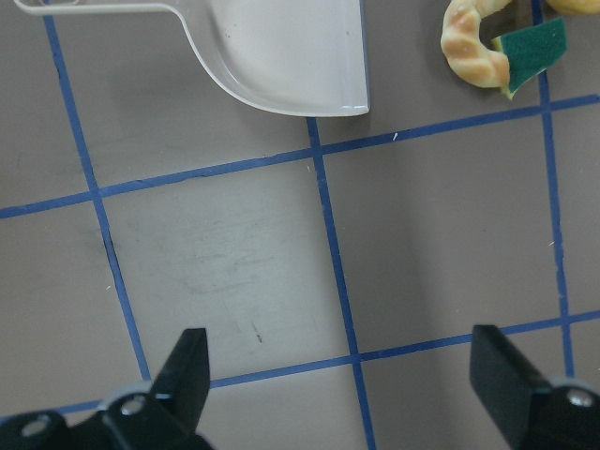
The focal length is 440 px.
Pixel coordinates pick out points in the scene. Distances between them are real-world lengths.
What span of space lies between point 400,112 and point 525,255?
0.21 m

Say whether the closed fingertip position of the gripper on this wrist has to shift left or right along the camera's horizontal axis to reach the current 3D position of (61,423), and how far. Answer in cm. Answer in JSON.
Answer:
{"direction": "left", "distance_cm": 6.3}

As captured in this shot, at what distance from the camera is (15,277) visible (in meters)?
0.48

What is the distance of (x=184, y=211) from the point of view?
0.47 meters

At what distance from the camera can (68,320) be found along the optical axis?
1.599ft

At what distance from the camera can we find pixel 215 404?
0.51m

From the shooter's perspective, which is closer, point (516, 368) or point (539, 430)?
point (539, 430)

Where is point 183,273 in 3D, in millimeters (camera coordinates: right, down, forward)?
(-135, 54, 478)

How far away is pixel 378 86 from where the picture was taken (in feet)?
1.46

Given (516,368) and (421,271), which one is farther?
(421,271)

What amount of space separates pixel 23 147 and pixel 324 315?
1.193 ft

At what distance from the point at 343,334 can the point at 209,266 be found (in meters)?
0.17

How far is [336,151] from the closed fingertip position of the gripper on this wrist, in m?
0.32

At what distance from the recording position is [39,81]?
1.449ft

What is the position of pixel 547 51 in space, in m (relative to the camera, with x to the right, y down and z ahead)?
(0.226, -0.163, 0.411)

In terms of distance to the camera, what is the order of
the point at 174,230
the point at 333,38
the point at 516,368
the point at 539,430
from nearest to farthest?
the point at 539,430
the point at 516,368
the point at 333,38
the point at 174,230

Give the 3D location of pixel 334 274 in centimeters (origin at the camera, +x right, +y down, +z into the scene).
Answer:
(2.9, 5.5, 47.8)

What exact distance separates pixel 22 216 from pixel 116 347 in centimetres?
17.5

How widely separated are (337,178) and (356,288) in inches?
4.80

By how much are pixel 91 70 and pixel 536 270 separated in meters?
0.51

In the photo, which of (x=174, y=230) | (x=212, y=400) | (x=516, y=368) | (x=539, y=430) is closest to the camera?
(x=539, y=430)

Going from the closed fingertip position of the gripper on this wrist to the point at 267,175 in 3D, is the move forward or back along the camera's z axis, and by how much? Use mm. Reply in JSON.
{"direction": "forward", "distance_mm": 300}

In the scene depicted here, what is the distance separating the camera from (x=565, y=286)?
0.48 m

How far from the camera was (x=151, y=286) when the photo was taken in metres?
0.48

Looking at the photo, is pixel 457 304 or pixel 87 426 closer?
pixel 87 426

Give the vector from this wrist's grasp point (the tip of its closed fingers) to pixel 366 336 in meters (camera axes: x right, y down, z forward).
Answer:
(0.054, 0.087, 0.332)

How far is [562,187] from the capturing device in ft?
1.51
